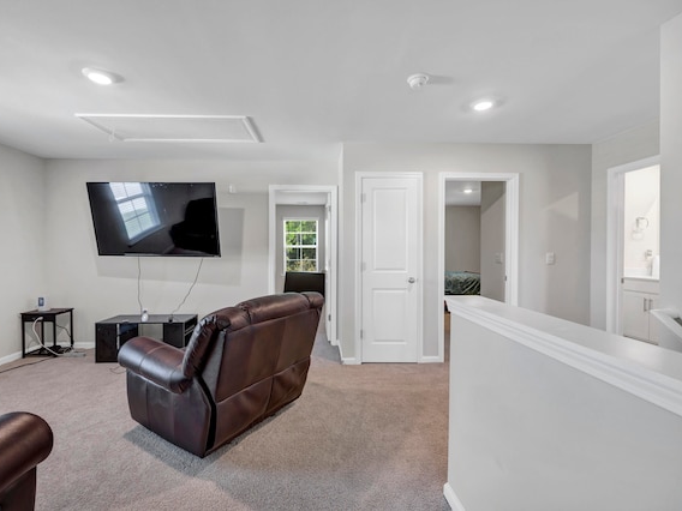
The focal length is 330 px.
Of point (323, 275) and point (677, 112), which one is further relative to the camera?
point (323, 275)

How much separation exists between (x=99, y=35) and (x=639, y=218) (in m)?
5.93

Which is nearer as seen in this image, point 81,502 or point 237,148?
point 81,502

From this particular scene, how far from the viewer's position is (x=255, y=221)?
4187 mm

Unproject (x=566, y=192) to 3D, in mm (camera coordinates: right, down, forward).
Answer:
(2400, -675, 3635)

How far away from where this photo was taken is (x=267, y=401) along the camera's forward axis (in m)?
2.18

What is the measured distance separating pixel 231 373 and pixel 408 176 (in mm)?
2635

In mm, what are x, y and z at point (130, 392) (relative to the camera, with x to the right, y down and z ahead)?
(-1385, 901, 2103)

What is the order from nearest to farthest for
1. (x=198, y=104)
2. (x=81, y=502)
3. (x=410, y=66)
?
(x=81, y=502)
(x=410, y=66)
(x=198, y=104)

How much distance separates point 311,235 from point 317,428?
570cm

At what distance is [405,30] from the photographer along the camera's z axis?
68.4 inches

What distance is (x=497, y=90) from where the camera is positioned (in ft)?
7.92

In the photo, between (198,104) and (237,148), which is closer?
(198,104)

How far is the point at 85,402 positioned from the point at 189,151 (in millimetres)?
2686

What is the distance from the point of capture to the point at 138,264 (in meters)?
4.07

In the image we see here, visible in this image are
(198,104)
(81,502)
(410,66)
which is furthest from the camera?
(198,104)

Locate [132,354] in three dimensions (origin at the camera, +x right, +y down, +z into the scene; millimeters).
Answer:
(-1315, 623, 2020)

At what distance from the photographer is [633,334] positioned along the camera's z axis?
4148 millimetres

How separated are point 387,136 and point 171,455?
10.3ft

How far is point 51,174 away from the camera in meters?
3.96

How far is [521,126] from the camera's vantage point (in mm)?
3108

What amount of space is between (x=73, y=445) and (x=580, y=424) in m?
2.62

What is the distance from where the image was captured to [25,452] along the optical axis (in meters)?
0.84
